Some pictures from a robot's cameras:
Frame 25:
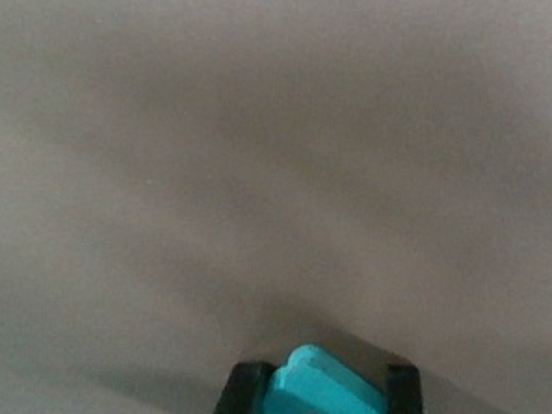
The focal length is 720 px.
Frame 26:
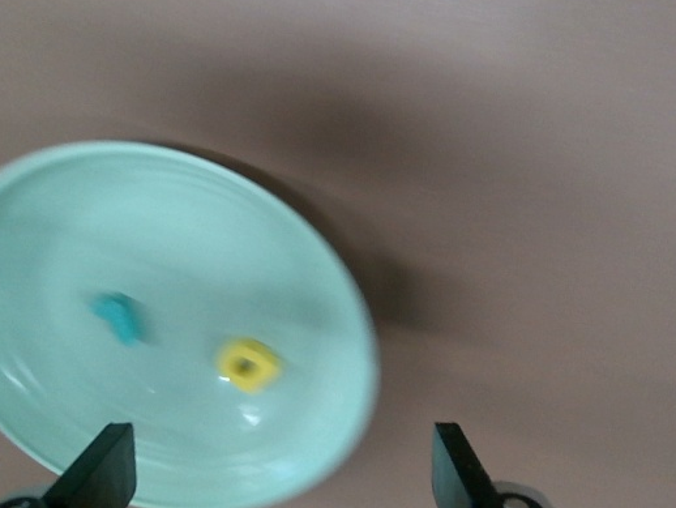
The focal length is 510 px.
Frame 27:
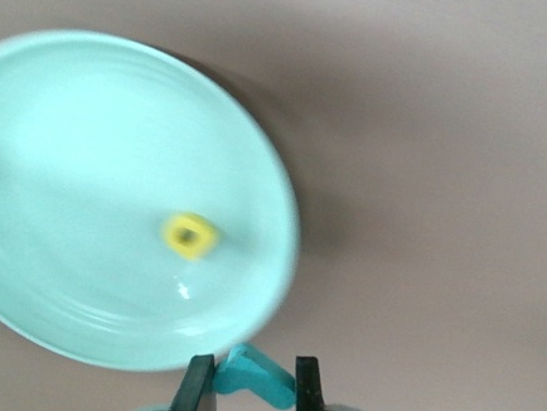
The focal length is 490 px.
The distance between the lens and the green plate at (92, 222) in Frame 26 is twenty-two centimetres.
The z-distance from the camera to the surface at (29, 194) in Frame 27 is twenty-eight centimetres.
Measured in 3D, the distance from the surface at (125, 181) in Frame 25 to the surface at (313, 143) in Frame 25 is four centimetres.
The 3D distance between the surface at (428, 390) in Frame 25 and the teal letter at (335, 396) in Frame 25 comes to two centimetres.
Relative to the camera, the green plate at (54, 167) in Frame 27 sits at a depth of twenty-seven centimetres.
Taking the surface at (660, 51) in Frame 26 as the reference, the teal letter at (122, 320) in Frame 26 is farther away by five centimetres.
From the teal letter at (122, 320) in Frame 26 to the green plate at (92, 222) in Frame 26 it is five centimetres.
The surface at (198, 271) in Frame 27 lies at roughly twenty-nine centimetres from the camera.
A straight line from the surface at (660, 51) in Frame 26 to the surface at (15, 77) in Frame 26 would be twenty-five centimetres long.
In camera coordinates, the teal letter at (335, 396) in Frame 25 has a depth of fifteen centimetres.
